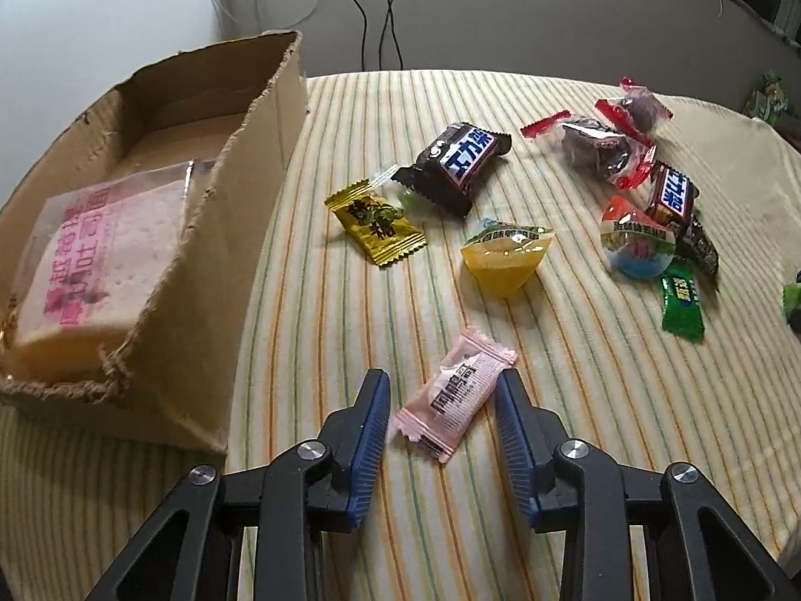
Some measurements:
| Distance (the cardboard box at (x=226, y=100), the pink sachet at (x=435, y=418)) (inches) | 11.0 |
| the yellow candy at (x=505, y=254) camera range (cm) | 14.8 |
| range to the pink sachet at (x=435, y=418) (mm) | 118 |
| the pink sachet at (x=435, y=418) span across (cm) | 1.9 |
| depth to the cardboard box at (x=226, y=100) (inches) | 9.2 |
